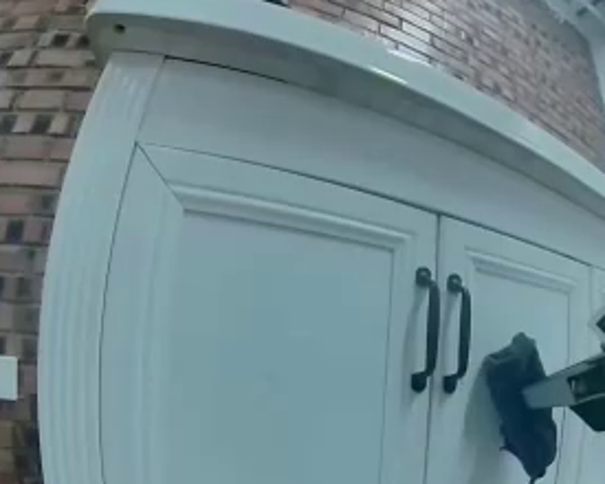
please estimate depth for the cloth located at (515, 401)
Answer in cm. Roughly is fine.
26cm

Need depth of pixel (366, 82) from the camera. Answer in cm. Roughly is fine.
33cm

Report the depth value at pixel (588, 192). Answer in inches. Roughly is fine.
16in

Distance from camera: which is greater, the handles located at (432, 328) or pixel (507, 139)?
Pixel (507, 139)

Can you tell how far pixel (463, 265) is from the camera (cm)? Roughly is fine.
34cm

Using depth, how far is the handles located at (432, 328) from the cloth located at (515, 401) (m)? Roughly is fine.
0.12m

